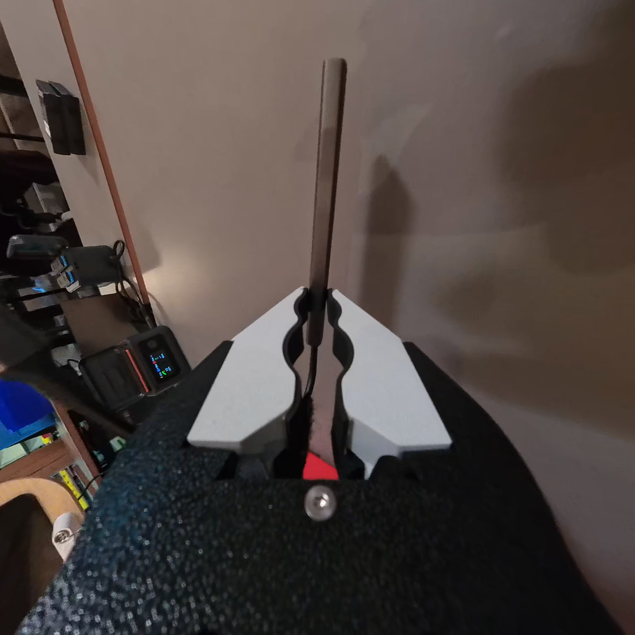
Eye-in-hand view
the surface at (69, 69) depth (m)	0.26
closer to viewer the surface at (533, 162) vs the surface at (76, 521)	surface at (533, 162)
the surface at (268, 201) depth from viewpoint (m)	0.18
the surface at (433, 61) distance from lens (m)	0.11
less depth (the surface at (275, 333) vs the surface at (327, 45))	surface at (275, 333)
